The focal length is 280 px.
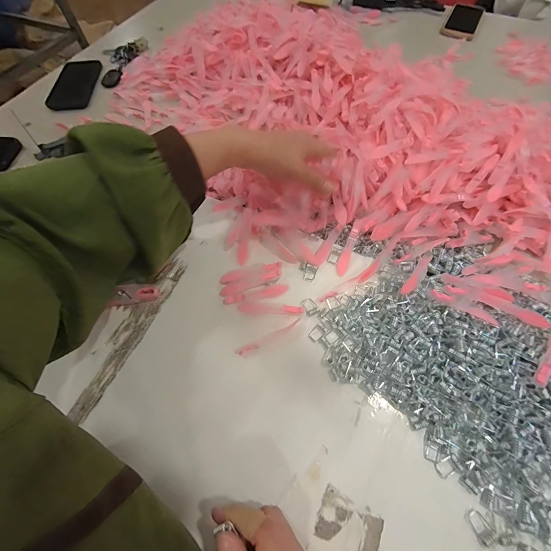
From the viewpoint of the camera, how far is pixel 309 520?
0.815ft

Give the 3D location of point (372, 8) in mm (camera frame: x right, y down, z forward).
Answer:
(251, -687, 718)

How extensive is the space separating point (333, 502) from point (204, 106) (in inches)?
24.41

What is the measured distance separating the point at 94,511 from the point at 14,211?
20.7 cm

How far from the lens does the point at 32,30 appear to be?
169.1 centimetres

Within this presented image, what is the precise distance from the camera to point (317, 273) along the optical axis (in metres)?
0.36

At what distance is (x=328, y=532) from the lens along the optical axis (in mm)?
245

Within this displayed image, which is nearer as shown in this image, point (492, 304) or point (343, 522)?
point (343, 522)

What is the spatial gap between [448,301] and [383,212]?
0.14 meters

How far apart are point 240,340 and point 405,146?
0.35m

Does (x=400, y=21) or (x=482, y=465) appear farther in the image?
(x=400, y=21)

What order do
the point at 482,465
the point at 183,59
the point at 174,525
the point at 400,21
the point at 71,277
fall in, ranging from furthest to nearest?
the point at 400,21
the point at 183,59
the point at 482,465
the point at 71,277
the point at 174,525

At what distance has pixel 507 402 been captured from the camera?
27.6cm

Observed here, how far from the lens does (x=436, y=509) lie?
252 mm

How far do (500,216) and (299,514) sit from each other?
450 mm

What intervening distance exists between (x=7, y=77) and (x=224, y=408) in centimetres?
221.1

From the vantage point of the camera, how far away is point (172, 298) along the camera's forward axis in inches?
13.73

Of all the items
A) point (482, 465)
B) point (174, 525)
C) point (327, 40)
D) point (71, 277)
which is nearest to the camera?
point (174, 525)

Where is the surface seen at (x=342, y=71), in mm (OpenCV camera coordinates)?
(119, -361, 492)

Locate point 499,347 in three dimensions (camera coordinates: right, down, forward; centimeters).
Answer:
(24.0, 7.7, 29.8)

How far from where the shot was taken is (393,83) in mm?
442

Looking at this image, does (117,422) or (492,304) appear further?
(492,304)

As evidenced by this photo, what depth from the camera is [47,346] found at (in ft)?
0.70
